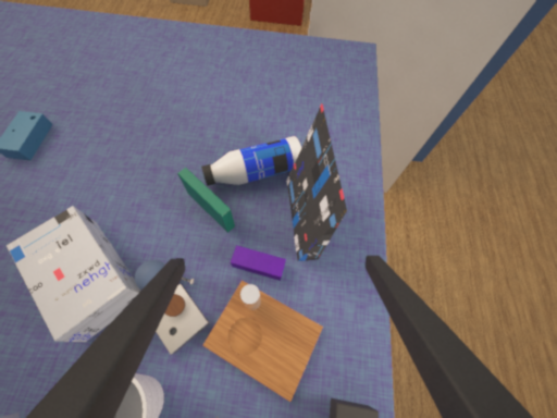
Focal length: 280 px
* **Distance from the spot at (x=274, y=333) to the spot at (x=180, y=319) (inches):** 4 inches
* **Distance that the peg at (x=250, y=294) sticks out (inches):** 2 inches
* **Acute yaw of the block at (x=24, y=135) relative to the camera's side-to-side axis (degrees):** 84°
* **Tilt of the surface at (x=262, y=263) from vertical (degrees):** 89°
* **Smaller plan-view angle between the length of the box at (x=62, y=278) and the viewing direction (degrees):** 46°
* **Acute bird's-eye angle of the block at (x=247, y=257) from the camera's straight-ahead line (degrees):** 78°
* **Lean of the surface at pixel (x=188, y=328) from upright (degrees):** 89°
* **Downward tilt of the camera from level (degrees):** 64°
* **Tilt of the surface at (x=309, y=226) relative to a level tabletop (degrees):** 79°
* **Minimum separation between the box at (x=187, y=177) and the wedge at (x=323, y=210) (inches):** 3 inches
